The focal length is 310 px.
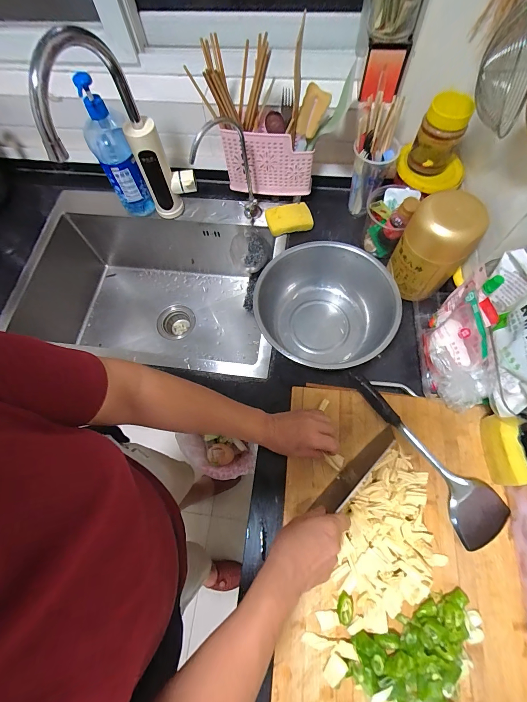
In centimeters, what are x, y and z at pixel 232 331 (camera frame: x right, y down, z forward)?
(-8.3, -5.3, 83.8)

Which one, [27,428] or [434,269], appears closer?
[27,428]

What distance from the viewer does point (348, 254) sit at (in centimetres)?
56.9

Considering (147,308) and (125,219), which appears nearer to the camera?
(125,219)

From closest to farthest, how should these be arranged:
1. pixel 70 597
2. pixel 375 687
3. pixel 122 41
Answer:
1. pixel 70 597
2. pixel 375 687
3. pixel 122 41

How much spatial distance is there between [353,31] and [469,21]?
9.35 inches

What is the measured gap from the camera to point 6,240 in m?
0.800

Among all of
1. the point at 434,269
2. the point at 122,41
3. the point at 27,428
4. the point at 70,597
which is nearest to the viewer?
the point at 70,597

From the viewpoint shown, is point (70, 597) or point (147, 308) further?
point (147, 308)

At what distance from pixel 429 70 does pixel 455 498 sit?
713 millimetres

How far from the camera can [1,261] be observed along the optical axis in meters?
0.794

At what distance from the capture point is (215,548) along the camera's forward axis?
3.650 ft

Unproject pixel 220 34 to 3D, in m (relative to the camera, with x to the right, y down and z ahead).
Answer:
(-0.081, -0.604, 0.595)

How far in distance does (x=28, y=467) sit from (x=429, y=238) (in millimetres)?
574

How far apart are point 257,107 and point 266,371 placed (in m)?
0.507

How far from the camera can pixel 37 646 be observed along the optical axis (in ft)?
0.597

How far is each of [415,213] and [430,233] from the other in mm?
48

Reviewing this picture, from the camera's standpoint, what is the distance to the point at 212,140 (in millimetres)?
676

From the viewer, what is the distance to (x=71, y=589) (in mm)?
208

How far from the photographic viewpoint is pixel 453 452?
1.673 ft

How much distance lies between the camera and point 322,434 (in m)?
0.467

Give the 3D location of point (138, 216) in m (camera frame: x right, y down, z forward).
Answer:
(-0.296, -0.319, 0.741)

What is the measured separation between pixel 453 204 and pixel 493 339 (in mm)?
225
